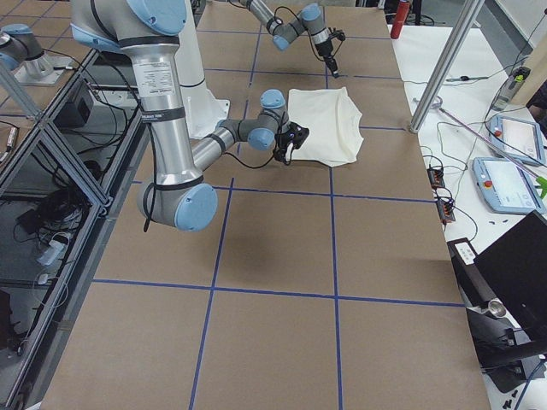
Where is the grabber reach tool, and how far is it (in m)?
(438, 104), 1.691 m
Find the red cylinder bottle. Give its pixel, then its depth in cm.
(402, 14), 198.9 cm
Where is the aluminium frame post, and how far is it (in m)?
(468, 14), 1.013 m
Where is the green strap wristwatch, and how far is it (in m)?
(461, 78), 1.865 m
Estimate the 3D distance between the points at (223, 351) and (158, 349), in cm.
18.9
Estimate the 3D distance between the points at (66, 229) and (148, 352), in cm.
141.8
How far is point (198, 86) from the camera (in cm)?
128.5
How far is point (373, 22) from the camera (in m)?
2.050
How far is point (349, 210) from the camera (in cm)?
119.8
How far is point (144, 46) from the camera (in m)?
0.586
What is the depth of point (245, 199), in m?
1.229
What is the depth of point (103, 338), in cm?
93.7
